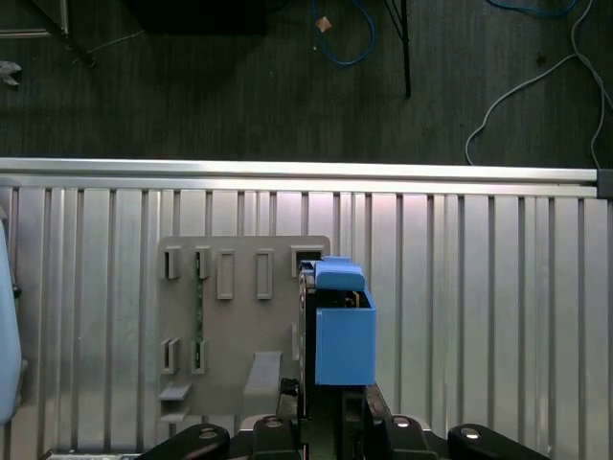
Distance of the grey fixture plate at (239, 325) from the lens?
A) 30.7 cm
B) 101.3 cm
C) 45.7 cm
D) 68.1 cm
C
Say which is more distant from the camera: the disk at (342, 336) or point (48, 331).
A) the disk at (342, 336)
B) point (48, 331)
B
ok so point (413, 325) and point (550, 30), which one is further away from the camera in this shot
A) point (413, 325)
B) point (550, 30)
B
